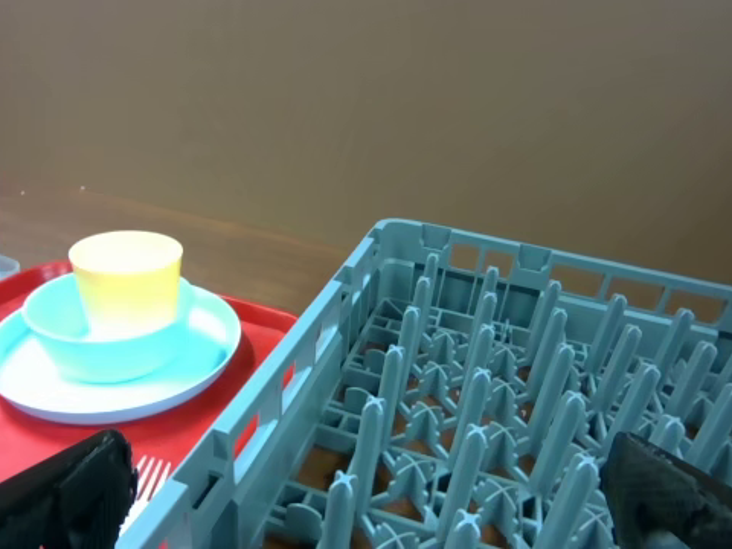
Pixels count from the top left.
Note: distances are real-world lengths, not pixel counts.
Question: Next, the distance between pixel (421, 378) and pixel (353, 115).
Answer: Around 0.335m

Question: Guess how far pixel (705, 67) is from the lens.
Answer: Around 0.465m

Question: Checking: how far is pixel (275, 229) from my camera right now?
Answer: Around 0.672m

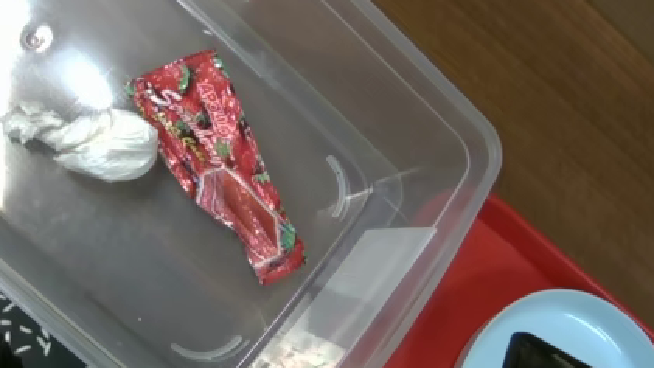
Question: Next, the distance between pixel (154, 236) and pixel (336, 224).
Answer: Around 0.109m

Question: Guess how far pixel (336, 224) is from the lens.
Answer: Around 0.312m

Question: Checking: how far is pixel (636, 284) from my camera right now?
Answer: Around 0.404m

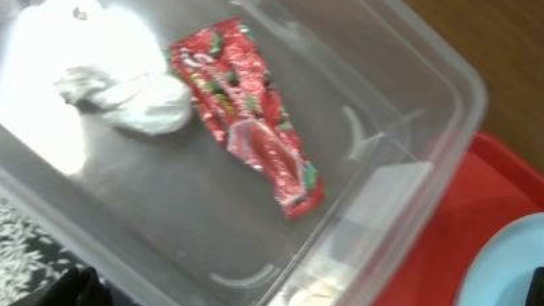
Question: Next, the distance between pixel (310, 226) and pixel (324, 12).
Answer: Around 0.139m

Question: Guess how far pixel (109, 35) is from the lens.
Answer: Around 0.290m

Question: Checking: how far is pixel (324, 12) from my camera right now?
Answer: Around 0.269m

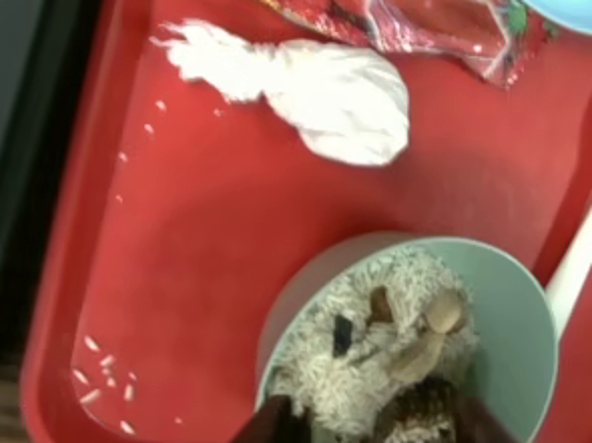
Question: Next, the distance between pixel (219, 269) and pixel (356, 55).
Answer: Around 0.092m

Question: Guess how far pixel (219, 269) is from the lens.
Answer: Around 0.245m

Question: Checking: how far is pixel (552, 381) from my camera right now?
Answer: Around 0.245m

